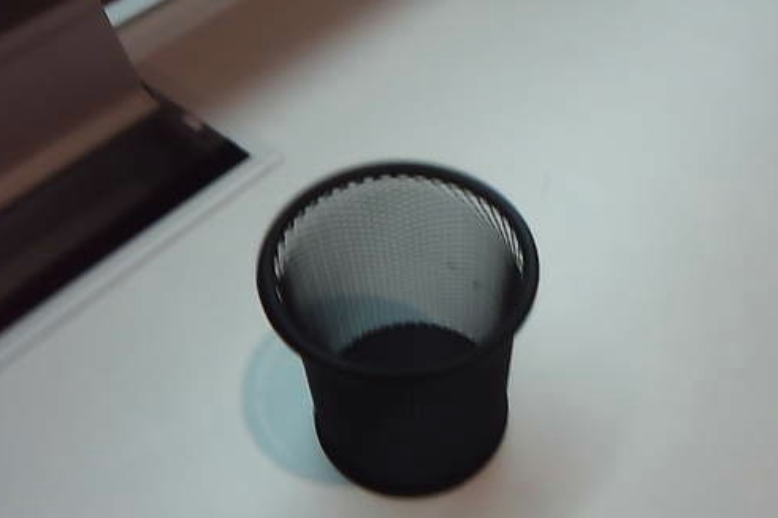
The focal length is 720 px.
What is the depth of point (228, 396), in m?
0.31
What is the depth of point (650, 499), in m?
0.29
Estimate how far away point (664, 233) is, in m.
0.37
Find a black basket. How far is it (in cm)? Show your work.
Position in the image: (398, 266)
Edge pixels: (354, 170), (479, 466)
Apparent size = √((479 − 354)² + (466 − 170)²) = 321 px
Real size ≈ 12.8 cm
Depth = focal length × real size ÷ apparent size = 720 × 12.8 ÷ 321 = 28.7 cm
